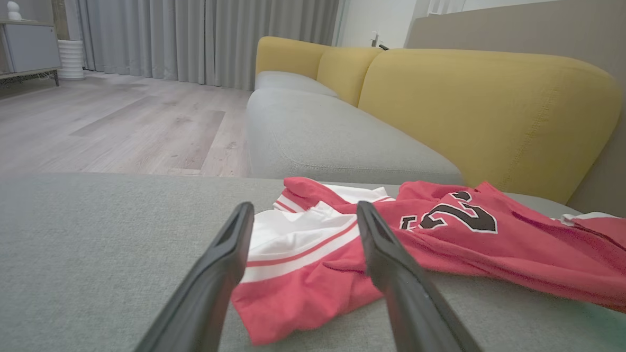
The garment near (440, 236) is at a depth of 25.7 centimeters.
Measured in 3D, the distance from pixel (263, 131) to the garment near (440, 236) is 69.2 centimeters.
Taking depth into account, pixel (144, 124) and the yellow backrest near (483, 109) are 178.7 centimeters apart.
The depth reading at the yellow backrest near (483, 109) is 78.0 centimeters.
